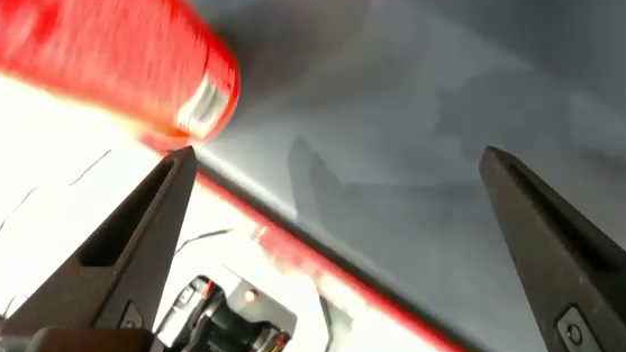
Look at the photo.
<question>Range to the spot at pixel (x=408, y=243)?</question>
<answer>It's about 188 mm away.</answer>
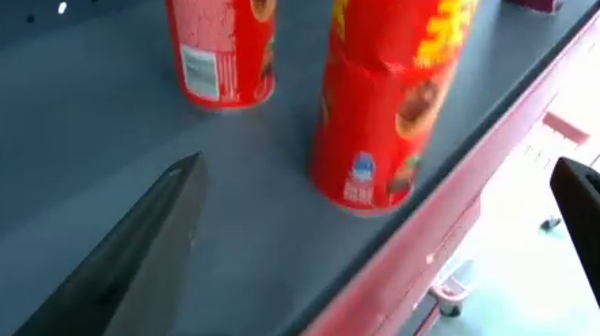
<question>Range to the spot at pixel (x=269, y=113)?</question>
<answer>It's about 320 mm away.</answer>
